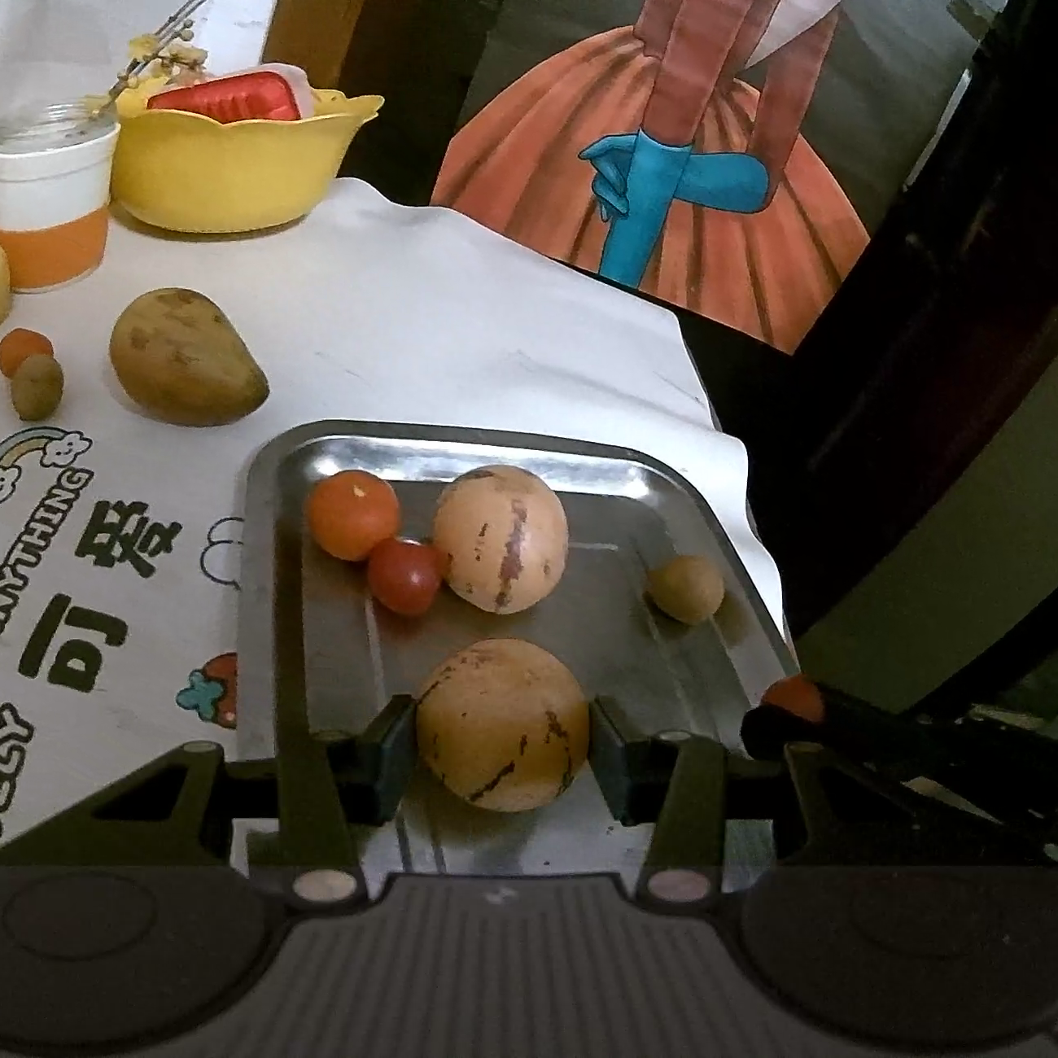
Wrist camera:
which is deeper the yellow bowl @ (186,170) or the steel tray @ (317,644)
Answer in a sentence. Seen from the camera, of the yellow bowl @ (186,170) and the steel tray @ (317,644) the further one is the yellow bowl.
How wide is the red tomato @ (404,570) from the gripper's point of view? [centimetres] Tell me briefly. The estimated width of the red tomato @ (404,570) is 2.4 cm.
